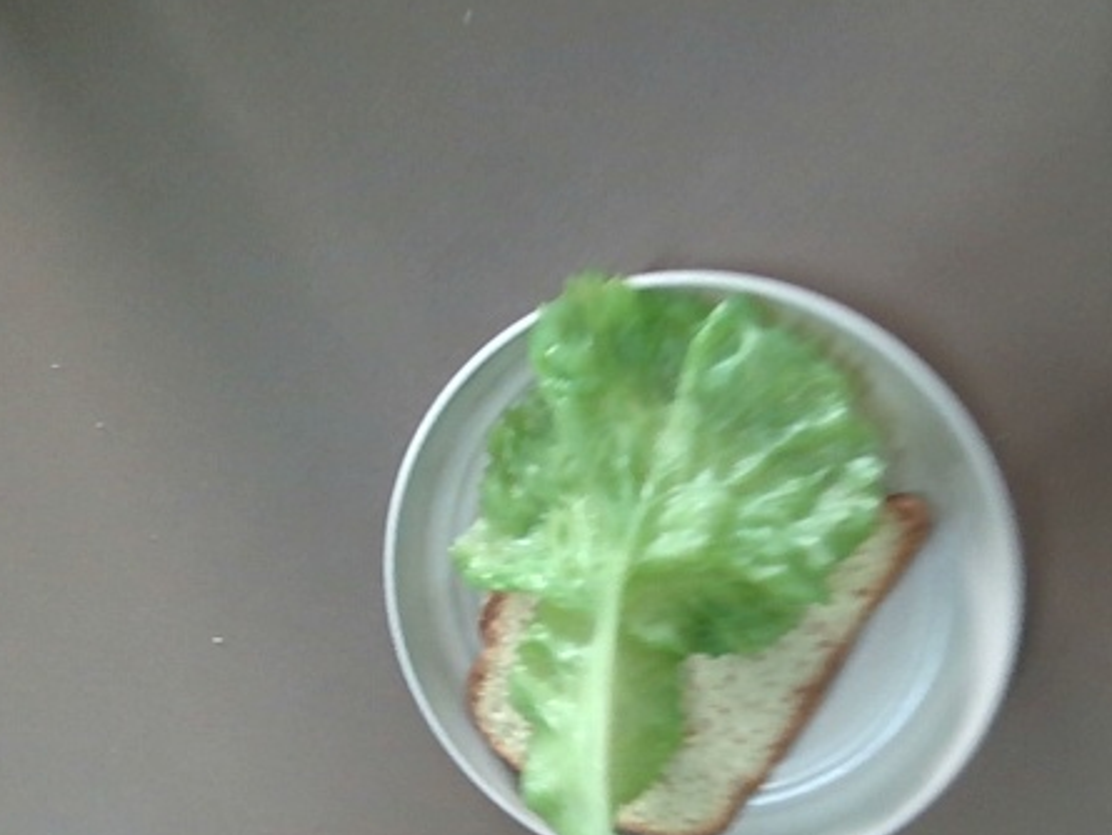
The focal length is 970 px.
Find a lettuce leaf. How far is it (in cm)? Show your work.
Location: (683, 476)
Edge pixels: (512, 700), (773, 324)
Size in the image = sqrt((773 - 512)^2 + (700 - 324)^2) = 458 px
Real size: about 13.6 cm
Depth = focal length * real size / size in the image = 970 * 13.6 / 458 = 28.8 cm
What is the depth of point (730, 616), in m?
0.29
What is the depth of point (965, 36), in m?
0.28
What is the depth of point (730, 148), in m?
0.29
